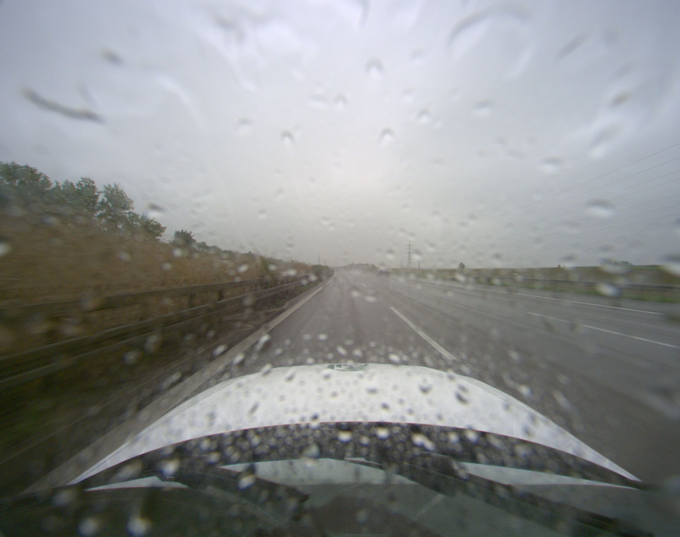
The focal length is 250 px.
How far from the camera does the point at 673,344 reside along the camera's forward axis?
4796 mm

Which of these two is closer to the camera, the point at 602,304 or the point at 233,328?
the point at 233,328

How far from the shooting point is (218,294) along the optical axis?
699 centimetres

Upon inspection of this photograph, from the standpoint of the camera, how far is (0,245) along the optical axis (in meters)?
3.21

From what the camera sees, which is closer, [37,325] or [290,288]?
[37,325]

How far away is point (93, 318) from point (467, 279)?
31567 millimetres

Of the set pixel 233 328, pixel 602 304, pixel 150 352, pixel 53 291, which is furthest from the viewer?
pixel 602 304

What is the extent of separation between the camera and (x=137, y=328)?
3.71 meters

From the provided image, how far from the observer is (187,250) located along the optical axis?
5797 mm

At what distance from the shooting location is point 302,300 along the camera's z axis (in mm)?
12548

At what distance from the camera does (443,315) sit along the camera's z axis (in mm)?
8200

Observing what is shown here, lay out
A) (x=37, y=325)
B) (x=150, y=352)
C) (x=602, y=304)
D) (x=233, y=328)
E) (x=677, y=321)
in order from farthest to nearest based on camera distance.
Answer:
(x=602, y=304)
(x=677, y=321)
(x=233, y=328)
(x=150, y=352)
(x=37, y=325)

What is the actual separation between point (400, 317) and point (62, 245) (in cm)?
731

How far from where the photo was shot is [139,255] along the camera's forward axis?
4.60 metres

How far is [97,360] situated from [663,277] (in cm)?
5963

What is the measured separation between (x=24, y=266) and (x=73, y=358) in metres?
1.18

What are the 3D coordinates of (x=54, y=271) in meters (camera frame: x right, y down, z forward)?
(-3.59, 0.06, 3.14)

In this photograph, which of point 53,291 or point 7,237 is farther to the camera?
point 53,291

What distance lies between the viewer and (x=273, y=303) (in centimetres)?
1061

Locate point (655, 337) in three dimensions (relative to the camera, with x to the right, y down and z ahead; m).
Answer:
(6.69, 1.49, 5.48)

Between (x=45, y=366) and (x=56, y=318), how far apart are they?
1.73 ft

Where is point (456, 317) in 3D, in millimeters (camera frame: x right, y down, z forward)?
(3423, 1532, 7812)

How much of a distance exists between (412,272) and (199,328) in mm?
50293
